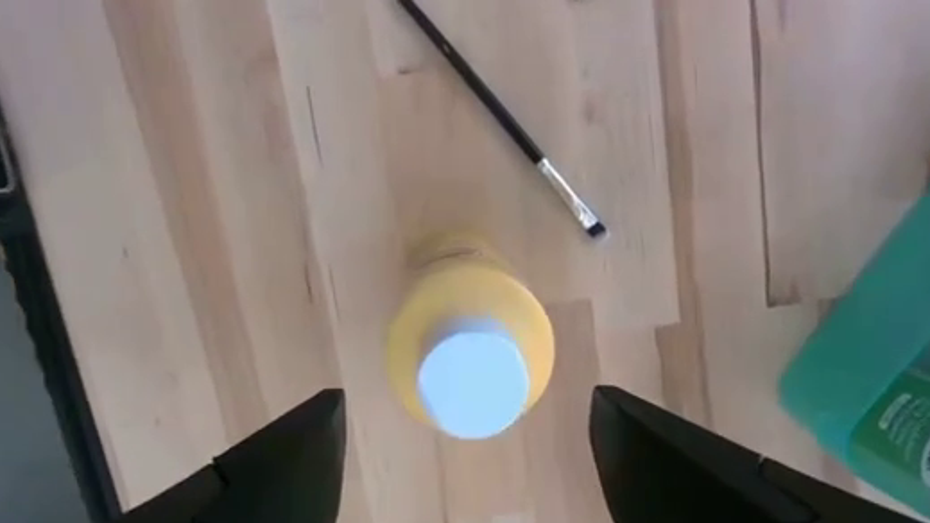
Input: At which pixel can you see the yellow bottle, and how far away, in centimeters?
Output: x=472, y=366, 13.5 centimeters
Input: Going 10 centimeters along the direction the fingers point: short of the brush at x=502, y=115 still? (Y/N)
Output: Y
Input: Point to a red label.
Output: The camera can't see the red label from here.
